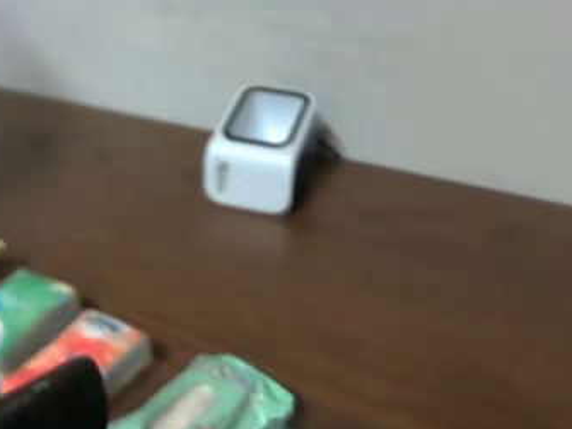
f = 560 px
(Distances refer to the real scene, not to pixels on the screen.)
point [567, 327] distance from point [291, 197] = 27.1 centimeters
point [344, 156] distance from point [202, 317] = 29.0 centimeters
point [492, 221] distance from point [367, 31] = 23.4 centimeters
point [567, 327] distance from viewpoint = 40.8 centimeters
point [202, 317] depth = 43.5 centimeters
point [492, 221] observed depth = 53.5 centimeters
